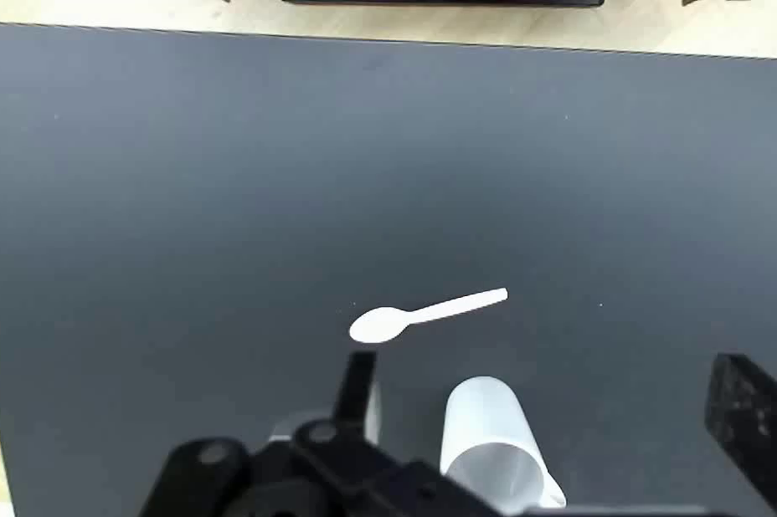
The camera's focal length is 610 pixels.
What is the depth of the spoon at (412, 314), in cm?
55.7
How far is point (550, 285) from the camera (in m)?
0.557
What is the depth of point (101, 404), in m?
0.603
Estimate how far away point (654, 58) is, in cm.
49.8
